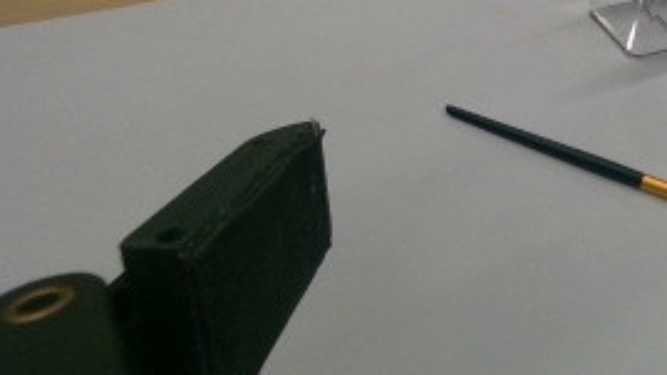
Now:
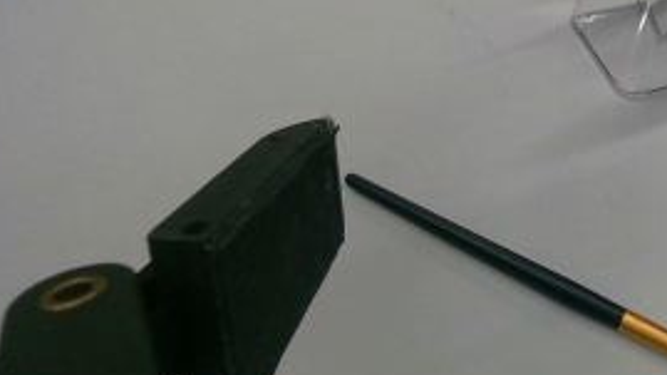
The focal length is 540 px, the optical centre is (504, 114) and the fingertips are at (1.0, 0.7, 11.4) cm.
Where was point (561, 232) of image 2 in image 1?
[594, 136]
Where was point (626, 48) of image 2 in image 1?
[631, 25]
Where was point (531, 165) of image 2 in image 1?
[569, 99]
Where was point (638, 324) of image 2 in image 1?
[654, 182]
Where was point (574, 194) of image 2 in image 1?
[601, 115]
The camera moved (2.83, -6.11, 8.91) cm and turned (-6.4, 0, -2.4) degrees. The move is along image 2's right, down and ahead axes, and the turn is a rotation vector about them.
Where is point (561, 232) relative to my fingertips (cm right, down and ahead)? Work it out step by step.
In image 1: (594, 136)
Lens distortion: small
With the camera's turn undone = (594, 136) rotated by (6.4, 0, 2.4) degrees = (594, 79)
Shift in y = 79 - 232 = -153 px
Pixels from centre = 79 - 114 = -35 px
Depth = (focal length * move down - pixels from centre * move ahead) / shift = (540 * (-6.11) - (-35) * 8.91) / (-153) = (-3299.4 - (-311.85)) / (-153) = -2987.55 / (-153) = 19.5 cm
Right of the camera = (x - centre x) * depth / focal length = (561 - 504) * 19.5 / 540 = 2.1 cm
Down from the camera = (y - centre y) * depth / focal length = (232 - 114) * 19.5 / 540 = 4.3 cm
From the fingertips = (right, down, depth) - fingertips = (2.1, 4.3, 19.5) - (1.0, 0.7, 11.4) = (1.1, 3.6, 8.1) cm
Would closing now pinch that exact spot? no
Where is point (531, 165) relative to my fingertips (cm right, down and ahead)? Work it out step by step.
In image 1: (569, 99)
Lens distortion: small
With the camera's turn undone = (569, 99) rotated by (6.4, 0, 2.4) degrees = (571, 41)
Shift in y = 41 - 165 = -124 px
Pixels from centre = 41 - 114 = -73 px
Depth = (focal length * move down - pixels from centre * move ahead) / shift = (540 * (-6.11) - (-73) * 8.91) / (-124) = (-3299.4 - (-650.43)) / (-124) = -2648.97 / (-124) = 21.4 cm
Right of the camera = (x - centre x) * depth / focal length = (531 - 504) * 21.4 / 540 = 1.1 cm
Down from the camera = (y - centre y) * depth / focal length = (165 - 114) * 21.4 / 540 = 2.0 cm
From the fingertips = (right, down, depth) - fingertips = (1.1, 2.0, 21.4) - (1.0, 0.7, 11.4) = (0.1, 1.3, 10.0) cm
Would closing now pinch that exact spot? no
